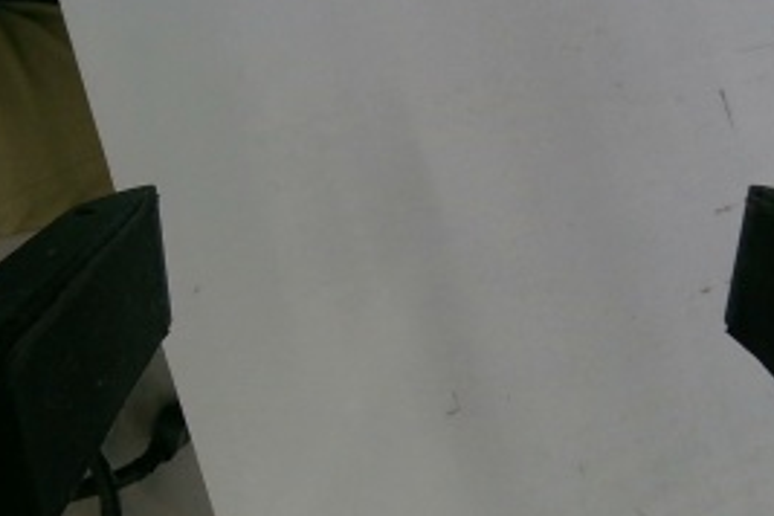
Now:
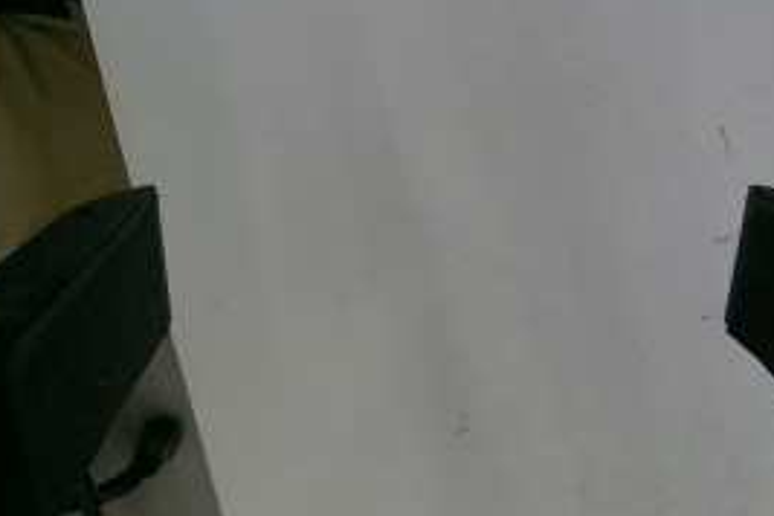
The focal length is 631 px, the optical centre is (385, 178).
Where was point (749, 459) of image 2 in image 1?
[754, 436]
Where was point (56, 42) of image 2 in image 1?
[46, 28]
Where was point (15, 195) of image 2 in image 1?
[10, 183]
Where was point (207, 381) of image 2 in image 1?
[192, 364]
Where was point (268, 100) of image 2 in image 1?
[246, 75]
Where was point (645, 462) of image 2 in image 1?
[644, 441]
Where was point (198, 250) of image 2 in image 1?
[179, 232]
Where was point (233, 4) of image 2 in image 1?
out of view
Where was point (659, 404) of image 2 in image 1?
[658, 381]
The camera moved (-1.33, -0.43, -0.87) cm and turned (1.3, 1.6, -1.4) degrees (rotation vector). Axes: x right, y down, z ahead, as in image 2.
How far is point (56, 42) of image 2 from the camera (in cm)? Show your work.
Match in image 1: (46, 28)
Lens distortion: small
With the camera's turn undone = (46, 28) rotated by (-1.3, -1.6, 1.4) degrees = (28, 32)
Parallax in x = 28 - 56 = -28 px
Pixels from centre = 28 - 385 = -357 px
Depth = (focal length × move right - pixels from centre × move ahead) / parallax = (631 × (-1.33) - (-357) × (-0.87)) / (-28) = (-839.23 - 310.59) / (-28) = -1149.82 / (-28) = 41.1 cm
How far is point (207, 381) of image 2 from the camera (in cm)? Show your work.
Match in image 1: (192, 364)
Lens distortion: small
With the camera's turn undone = (192, 364) rotated by (-1.3, -1.6, 1.4) degrees = (166, 376)
Parallax in x = 166 - 207 = -41 px
Pixels from centre = 166 - 385 = -219 px
Depth = (focal length × move right - pixels from centre × move ahead) / parallax = (631 × (-1.33) - (-219) × (-0.87)) / (-41) = (-839.23 - 190.53) / (-41) = -1029.76 / (-41) = 25.1 cm
